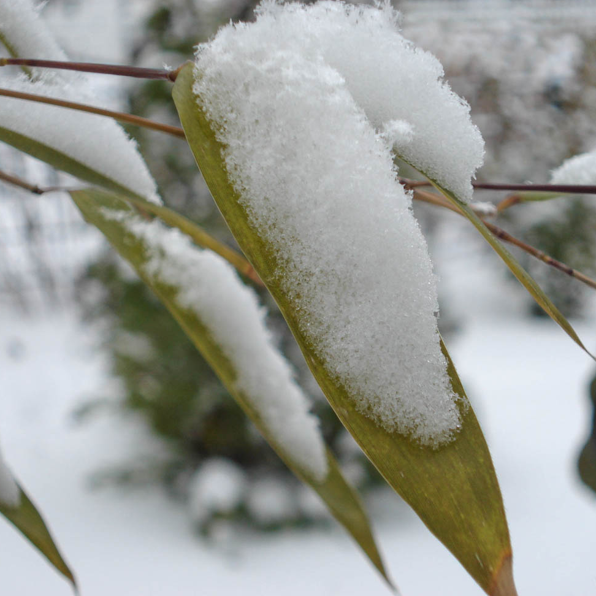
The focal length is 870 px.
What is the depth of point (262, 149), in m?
0.113
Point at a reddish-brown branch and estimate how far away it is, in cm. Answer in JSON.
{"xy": [568, 188], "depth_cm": 13.6}
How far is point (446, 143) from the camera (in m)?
0.121
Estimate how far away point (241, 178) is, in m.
0.114
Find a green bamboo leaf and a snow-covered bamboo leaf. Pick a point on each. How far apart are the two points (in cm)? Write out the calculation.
Green bamboo leaf: pixel (224, 363), depth ~ 15.5 cm
Snow-covered bamboo leaf: pixel (232, 347), depth ~ 15.9 cm
Difference in the image plane ~ 0.3 cm
Depth difference = 15.9 - 15.5 = 0.4 cm
Total distance = sqrt(difference in the image plane**2 + depth difference**2) = sqrt(0.3**2 + 0.4**2) = 0.5 cm
